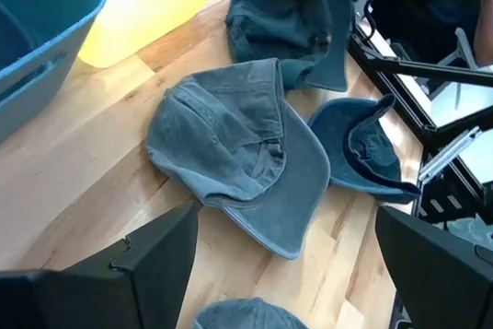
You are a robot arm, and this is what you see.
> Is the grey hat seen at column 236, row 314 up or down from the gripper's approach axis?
down
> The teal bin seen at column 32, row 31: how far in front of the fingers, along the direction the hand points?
roughly 186 mm
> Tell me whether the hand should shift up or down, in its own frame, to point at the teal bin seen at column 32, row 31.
up
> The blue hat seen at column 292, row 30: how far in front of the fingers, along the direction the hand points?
roughly 366 mm
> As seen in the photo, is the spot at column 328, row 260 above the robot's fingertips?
no
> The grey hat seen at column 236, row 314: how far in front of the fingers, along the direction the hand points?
roughly 124 mm
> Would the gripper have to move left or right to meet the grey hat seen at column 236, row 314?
left
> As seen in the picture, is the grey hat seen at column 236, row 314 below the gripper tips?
yes
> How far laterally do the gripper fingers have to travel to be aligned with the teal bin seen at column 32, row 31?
left by 221 mm
